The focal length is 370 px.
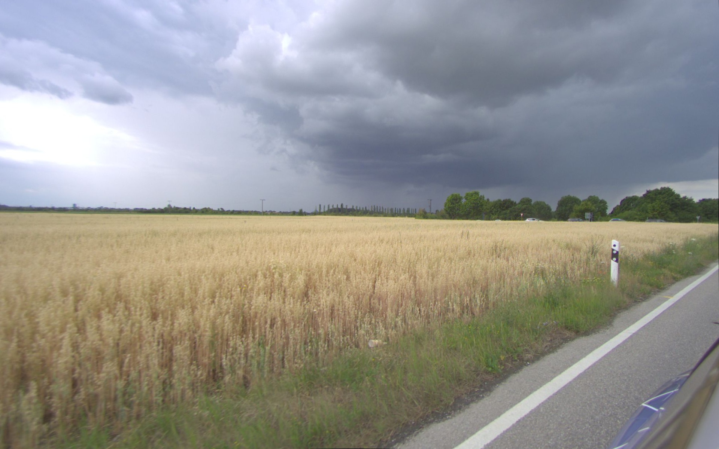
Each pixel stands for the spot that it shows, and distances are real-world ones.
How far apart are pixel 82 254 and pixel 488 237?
9.42 metres

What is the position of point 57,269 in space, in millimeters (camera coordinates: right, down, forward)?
(-3747, 604, 4685)

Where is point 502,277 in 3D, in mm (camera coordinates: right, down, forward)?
(3105, 1157, 7807)

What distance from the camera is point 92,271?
4.56m

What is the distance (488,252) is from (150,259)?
681 centimetres

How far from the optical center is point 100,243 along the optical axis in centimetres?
739

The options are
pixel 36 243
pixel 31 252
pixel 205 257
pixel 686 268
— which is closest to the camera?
pixel 205 257

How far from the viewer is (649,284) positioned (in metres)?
7.97

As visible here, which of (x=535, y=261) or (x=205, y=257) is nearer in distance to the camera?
(x=205, y=257)

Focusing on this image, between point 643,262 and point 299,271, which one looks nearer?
point 299,271

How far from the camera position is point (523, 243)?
33.4 feet

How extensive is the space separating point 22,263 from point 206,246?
2513 millimetres

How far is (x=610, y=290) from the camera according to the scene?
6.88 m

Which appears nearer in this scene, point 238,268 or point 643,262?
point 238,268

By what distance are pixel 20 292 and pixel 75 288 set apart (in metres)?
0.42

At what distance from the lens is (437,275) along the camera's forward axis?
6.74 m

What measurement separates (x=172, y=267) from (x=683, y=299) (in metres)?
8.83

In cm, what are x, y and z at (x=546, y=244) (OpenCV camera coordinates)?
(569, 70, 1101)

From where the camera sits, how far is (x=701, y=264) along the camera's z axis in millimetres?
11956

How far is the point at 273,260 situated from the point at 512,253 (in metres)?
6.64

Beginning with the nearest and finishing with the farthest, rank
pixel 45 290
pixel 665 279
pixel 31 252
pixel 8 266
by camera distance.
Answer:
pixel 45 290, pixel 8 266, pixel 31 252, pixel 665 279

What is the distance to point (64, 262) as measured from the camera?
488 cm

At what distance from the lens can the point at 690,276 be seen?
32.3 ft
